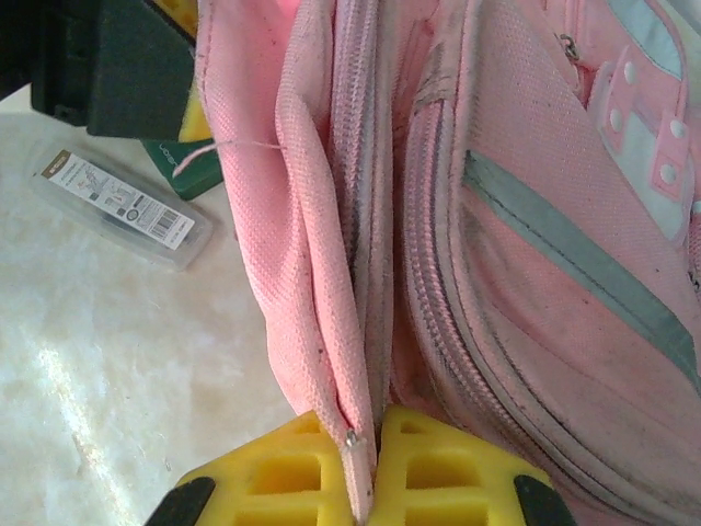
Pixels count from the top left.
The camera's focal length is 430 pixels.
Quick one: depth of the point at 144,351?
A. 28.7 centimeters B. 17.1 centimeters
A.
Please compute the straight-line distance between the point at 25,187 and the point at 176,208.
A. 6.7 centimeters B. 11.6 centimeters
B.
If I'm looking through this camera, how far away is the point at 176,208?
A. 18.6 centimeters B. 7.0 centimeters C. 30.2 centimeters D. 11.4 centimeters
C.
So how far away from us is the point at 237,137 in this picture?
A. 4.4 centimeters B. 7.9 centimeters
B.
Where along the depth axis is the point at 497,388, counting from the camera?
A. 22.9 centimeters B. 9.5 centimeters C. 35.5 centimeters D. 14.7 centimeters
B.
